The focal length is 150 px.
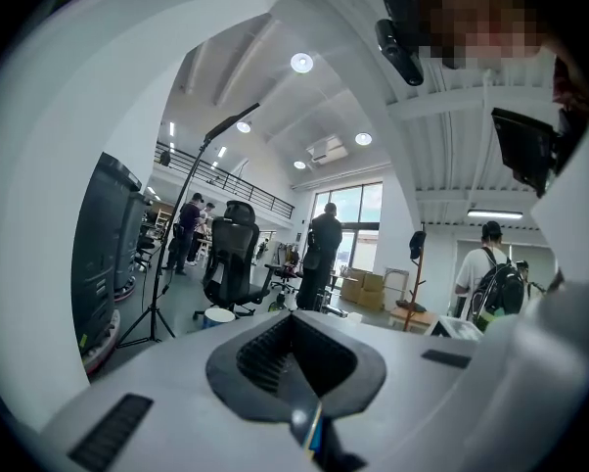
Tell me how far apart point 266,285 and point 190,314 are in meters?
0.907

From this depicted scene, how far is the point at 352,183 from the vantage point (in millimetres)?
5710

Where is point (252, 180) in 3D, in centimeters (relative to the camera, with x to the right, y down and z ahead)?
(-188.9, -253.2, 636.9)

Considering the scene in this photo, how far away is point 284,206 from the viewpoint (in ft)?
24.057

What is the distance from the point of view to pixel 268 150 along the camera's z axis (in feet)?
21.158

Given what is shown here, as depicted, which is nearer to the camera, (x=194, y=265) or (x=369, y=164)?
(x=194, y=265)

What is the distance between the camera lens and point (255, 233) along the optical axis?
1.069m

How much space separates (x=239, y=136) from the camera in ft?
18.040

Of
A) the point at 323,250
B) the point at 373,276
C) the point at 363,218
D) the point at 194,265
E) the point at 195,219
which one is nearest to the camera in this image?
the point at 323,250

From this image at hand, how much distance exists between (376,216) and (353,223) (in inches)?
35.22

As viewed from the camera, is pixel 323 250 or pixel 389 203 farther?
pixel 389 203

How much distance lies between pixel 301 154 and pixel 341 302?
6.199 meters

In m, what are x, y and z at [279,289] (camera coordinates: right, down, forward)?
(-0.377, 1.342, 3.576)

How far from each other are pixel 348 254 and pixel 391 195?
265.0 centimetres

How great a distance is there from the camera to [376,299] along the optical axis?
11.984 feet

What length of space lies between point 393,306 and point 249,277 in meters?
4.429

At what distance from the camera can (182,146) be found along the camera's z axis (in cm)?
470.6

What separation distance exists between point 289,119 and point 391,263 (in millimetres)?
6213

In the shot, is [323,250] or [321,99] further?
[321,99]

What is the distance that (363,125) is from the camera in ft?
13.247

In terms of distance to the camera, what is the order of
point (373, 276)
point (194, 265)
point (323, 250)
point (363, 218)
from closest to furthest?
point (323, 250) < point (194, 265) < point (373, 276) < point (363, 218)

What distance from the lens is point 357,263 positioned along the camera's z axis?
5.166 metres

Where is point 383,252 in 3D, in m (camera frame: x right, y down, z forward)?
(2.853, 0.520, 4.368)
